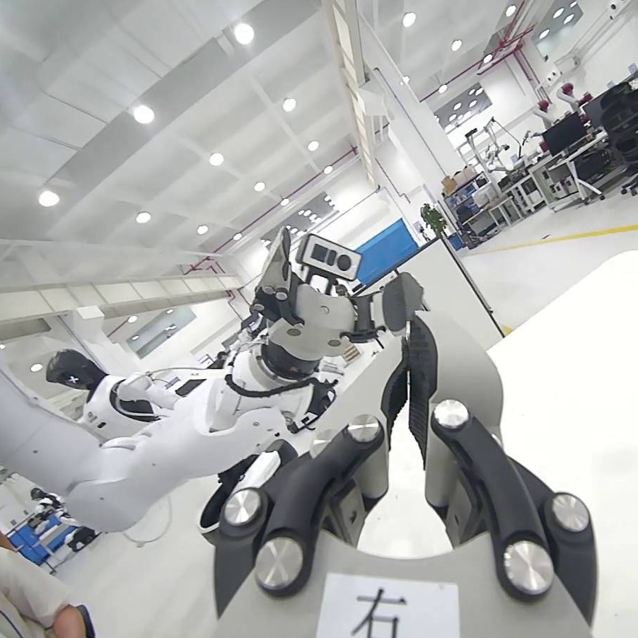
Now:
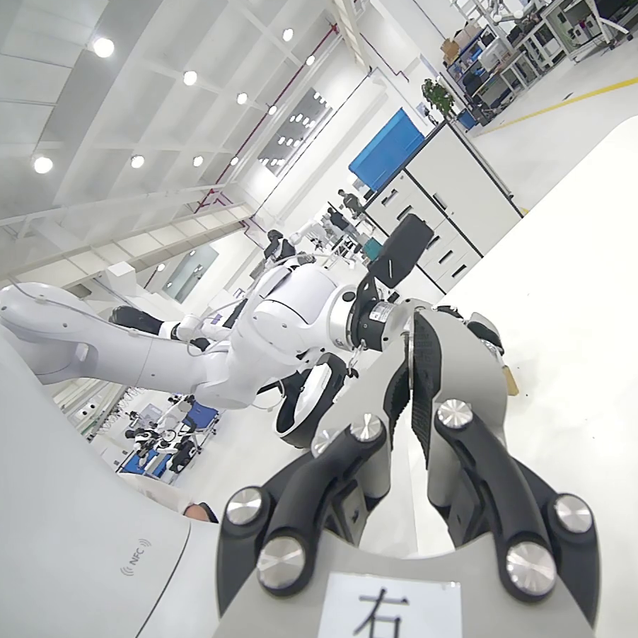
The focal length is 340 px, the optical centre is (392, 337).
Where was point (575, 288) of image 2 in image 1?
[585, 414]
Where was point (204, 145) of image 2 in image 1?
[212, 217]
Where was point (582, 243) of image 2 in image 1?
[587, 363]
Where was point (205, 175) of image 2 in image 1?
[206, 243]
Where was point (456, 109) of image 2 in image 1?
[447, 232]
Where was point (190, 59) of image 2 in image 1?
[220, 145]
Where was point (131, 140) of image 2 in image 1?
[143, 198]
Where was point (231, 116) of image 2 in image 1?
[245, 199]
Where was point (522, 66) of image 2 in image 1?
[508, 208]
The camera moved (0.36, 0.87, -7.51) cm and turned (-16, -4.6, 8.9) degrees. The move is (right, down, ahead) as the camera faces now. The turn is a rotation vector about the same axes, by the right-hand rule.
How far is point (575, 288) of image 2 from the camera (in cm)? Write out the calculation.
Same point in image 1: (585, 414)
Lens distortion: small
Corrected for the turn = (585, 414) rotated by (16, 4.6, -8.9) degrees = (623, 286)
Parallax in x = 623 - 575 = 48 px
Pixels from centre = 623 - 392 = 231 px
Depth = (focal length × move right - pixels from centre × move ahead) / parallax = (340 × 0.36 - 231 × (-7.51)) / 48 = (122.4 - (-1734.81)) / 48 = 1857.21 / 48 = 38.7 cm
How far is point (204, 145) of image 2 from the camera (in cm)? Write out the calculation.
Same point in image 1: (212, 217)
Lens distortion: too large to triangulate
Estimated depth ≈ 525.6 cm
